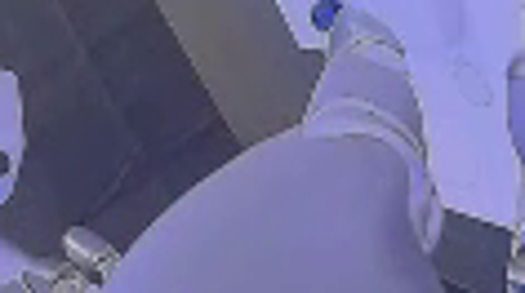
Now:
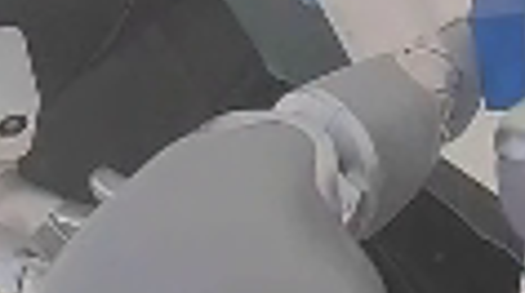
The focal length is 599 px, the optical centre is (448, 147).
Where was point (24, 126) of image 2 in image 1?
[6, 169]
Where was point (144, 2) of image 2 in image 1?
[148, 153]
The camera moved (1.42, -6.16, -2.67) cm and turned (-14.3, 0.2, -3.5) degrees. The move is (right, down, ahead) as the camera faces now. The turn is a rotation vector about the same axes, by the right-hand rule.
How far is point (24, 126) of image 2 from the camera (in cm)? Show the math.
In image 1: (6, 169)
Lens distortion: too large to triangulate
Depth ≈ 27.7 cm
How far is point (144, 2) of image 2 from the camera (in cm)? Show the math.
In image 1: (148, 153)
Lens distortion: too large to triangulate
Depth ≈ 101.6 cm
